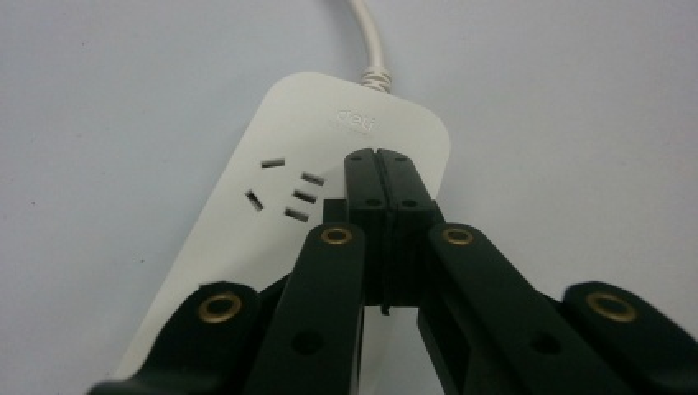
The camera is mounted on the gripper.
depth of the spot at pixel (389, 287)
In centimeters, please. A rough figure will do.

Close to 8 cm.

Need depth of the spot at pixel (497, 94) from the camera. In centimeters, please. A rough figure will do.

The depth is 16 cm.

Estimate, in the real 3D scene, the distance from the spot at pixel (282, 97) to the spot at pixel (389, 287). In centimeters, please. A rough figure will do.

The distance is about 8 cm.

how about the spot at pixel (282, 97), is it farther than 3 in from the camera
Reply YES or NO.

YES

